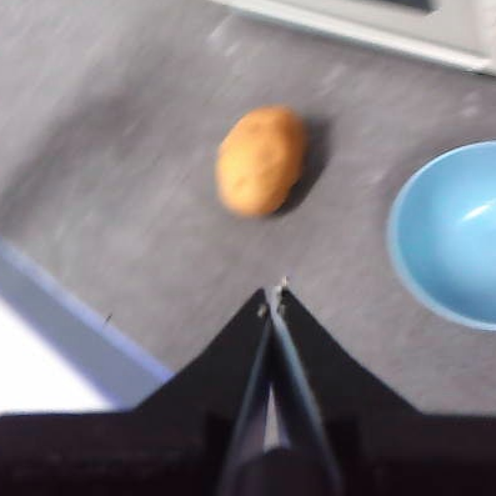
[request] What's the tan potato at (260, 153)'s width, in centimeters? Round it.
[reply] 7
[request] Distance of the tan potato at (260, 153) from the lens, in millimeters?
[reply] 427
